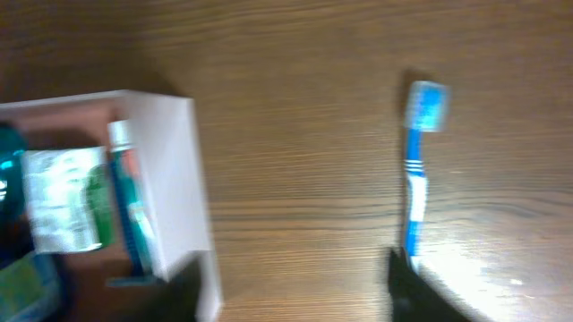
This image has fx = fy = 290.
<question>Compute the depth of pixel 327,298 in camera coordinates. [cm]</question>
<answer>26.4 cm.</answer>
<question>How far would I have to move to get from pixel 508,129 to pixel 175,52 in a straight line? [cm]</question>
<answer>27.6 cm.</answer>
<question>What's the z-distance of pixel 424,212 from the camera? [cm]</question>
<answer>24.6 cm.</answer>
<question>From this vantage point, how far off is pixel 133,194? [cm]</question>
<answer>23.4 cm.</answer>
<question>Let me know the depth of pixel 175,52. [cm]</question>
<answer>23.6 cm.</answer>
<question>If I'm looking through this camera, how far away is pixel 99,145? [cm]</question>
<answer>25.0 cm.</answer>
